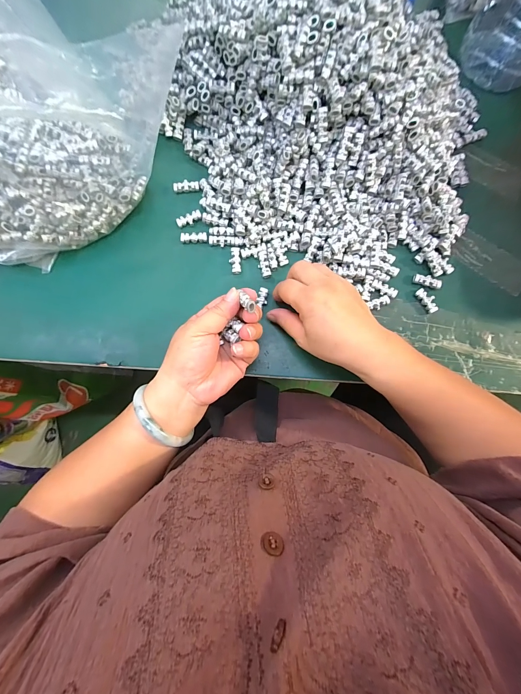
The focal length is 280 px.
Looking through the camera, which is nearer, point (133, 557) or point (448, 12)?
point (133, 557)

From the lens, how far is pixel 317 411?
0.360 m

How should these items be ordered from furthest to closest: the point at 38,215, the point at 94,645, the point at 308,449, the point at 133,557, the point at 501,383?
the point at 501,383, the point at 38,215, the point at 308,449, the point at 133,557, the point at 94,645

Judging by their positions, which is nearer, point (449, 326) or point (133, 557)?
point (133, 557)

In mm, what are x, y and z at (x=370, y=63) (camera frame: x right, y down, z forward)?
(107, -277, 278)

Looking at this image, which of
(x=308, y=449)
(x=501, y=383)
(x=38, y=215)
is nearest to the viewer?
(x=308, y=449)

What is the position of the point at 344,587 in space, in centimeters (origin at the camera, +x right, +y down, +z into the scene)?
(4.5, 12.8, 15.1)

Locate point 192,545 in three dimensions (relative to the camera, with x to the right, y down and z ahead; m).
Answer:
(-0.040, 0.117, 0.167)

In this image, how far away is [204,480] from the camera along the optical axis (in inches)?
8.26

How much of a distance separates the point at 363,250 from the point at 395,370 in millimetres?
150

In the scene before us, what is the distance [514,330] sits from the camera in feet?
1.076

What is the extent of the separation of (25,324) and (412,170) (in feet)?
1.502

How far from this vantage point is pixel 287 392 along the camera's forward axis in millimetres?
392

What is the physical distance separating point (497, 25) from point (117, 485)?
0.643 metres

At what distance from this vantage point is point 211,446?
0.789ft

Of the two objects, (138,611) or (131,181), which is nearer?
(138,611)

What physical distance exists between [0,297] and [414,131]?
492mm

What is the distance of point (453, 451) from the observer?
10.64 inches

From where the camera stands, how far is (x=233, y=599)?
0.149 metres

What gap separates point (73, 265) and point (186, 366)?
0.693 feet

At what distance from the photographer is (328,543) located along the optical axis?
0.550ft

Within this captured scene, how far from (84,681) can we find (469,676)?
6.64 inches

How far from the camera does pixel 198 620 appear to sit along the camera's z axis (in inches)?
5.53
